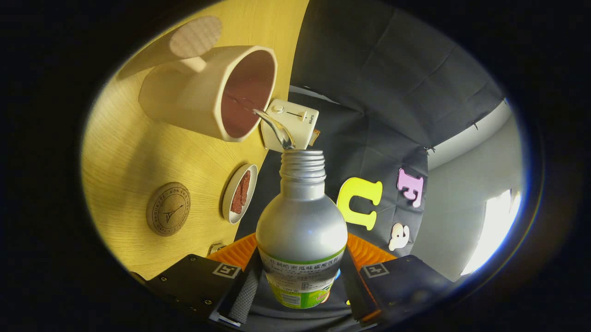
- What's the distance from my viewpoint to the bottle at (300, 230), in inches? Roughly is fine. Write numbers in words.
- three inches
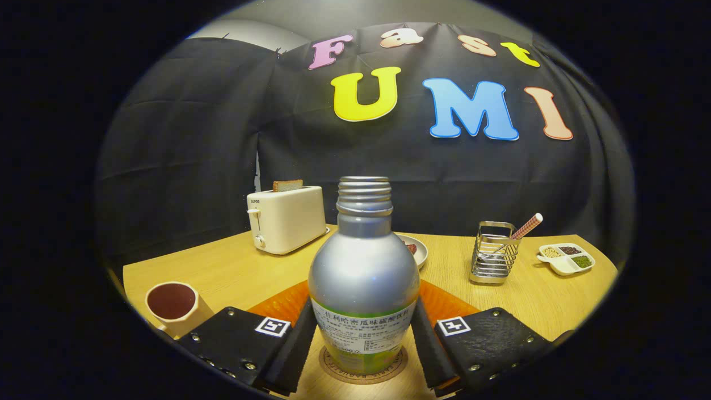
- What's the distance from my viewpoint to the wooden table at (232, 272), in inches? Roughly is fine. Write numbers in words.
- twelve inches
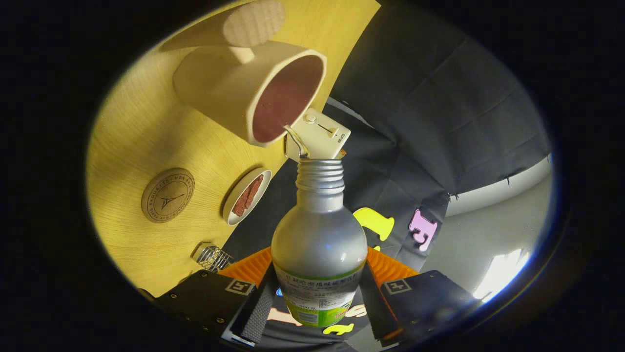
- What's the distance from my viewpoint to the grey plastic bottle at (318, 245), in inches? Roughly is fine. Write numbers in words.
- three inches
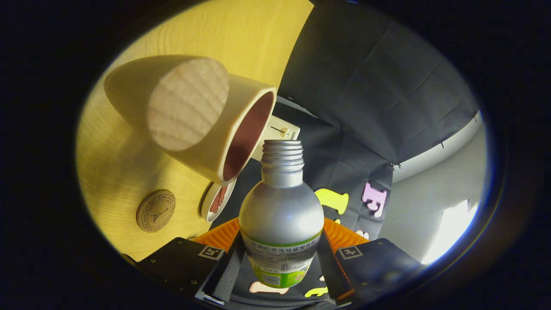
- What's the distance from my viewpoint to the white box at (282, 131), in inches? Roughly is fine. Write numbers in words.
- seventeen inches
